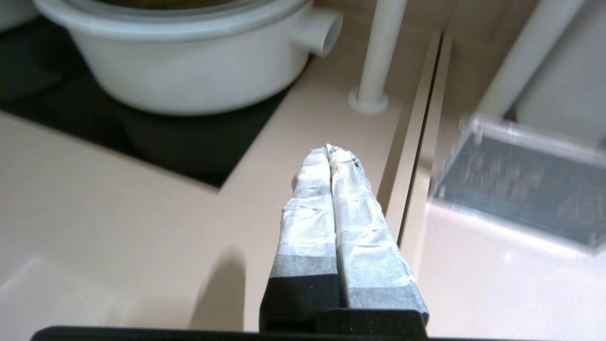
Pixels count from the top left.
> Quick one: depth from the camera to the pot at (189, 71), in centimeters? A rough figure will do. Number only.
33
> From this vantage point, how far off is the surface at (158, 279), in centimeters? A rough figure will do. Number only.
27
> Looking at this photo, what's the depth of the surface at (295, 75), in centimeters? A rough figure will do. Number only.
43
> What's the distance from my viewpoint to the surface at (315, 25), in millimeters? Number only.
365
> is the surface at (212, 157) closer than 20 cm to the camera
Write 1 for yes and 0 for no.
0
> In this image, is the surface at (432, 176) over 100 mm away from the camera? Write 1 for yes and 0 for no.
1
